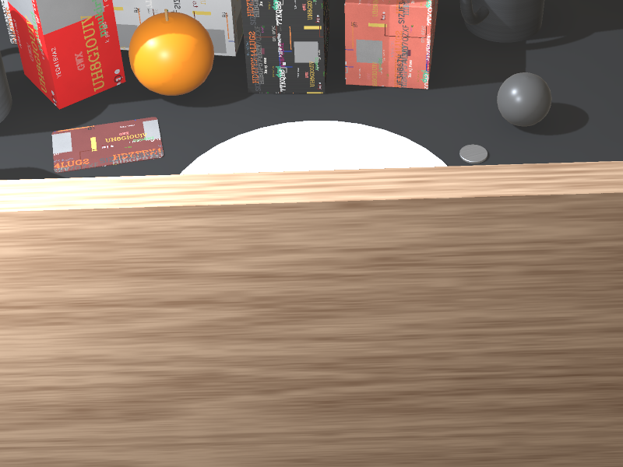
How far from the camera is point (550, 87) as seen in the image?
992 millimetres

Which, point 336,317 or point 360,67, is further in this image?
point 360,67

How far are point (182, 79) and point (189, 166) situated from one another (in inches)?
3.92

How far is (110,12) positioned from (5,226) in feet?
1.682

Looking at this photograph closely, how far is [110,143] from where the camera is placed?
952 millimetres

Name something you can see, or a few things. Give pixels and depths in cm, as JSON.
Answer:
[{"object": "ball", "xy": [524, 99], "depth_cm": 92.4}, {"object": "box", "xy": [389, 42], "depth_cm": 96.9}]

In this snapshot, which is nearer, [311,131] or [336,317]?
[336,317]

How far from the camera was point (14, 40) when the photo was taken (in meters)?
1.062

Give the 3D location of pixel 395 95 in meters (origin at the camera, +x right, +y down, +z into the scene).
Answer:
(0.071, -0.115, 0.991)

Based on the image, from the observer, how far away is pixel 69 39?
3.138ft

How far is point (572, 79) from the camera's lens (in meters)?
1.000

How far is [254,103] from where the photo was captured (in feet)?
3.243

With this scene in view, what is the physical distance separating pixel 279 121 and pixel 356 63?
83mm

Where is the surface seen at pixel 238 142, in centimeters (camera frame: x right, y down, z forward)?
(-5.7, -7.1, 92.3)

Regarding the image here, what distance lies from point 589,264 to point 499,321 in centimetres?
4.9

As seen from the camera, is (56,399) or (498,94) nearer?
(56,399)

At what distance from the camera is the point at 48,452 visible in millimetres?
590

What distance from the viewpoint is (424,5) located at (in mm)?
943
